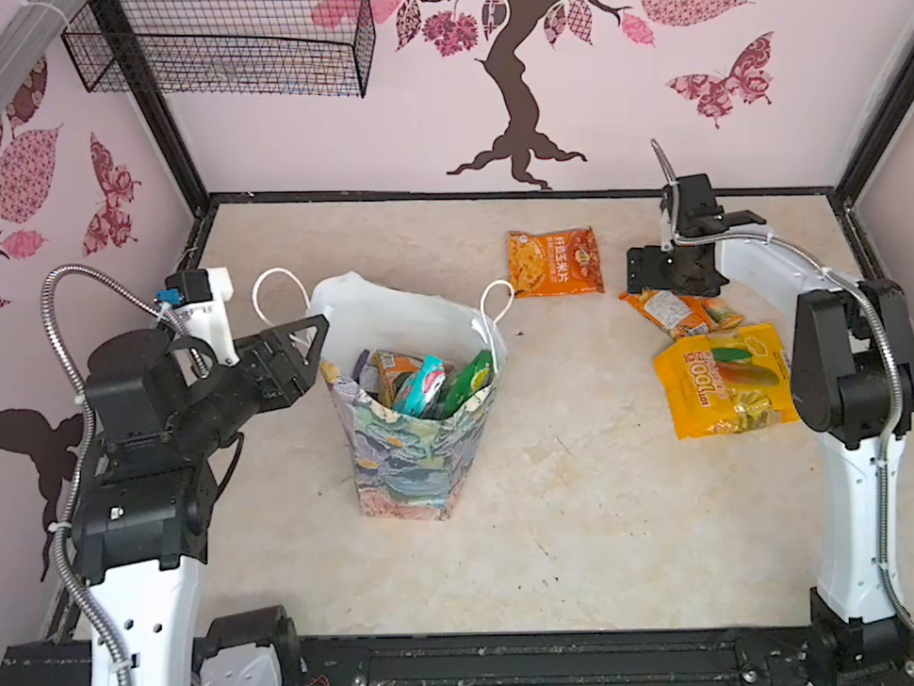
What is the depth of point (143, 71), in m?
1.031
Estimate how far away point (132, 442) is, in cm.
49.9
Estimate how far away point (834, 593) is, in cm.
66.5
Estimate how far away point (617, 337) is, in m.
1.045
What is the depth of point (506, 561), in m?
0.847
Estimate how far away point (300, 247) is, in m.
1.162
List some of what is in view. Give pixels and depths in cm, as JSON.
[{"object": "teal snack packet", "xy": [427, 392], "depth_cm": 73.9}, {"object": "green white snack bag", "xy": [478, 373], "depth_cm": 77.2}, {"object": "patterned paper gift bag", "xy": [413, 381], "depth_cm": 73.8}, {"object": "orange mango snack bag", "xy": [394, 368], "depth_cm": 90.5}, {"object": "orange snack packet", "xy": [563, 262], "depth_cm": 110.8}, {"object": "black wire basket", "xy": [188, 41], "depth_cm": 122.7}]
